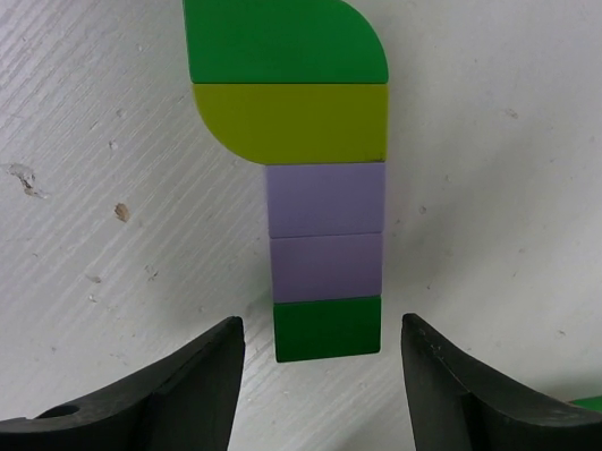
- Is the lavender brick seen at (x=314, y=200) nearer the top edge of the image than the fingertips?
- Yes.
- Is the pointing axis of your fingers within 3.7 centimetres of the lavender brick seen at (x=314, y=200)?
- No.
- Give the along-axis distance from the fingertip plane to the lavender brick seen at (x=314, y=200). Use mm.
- About 8 millimetres.
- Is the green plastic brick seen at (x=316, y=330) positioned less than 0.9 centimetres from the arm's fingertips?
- No.
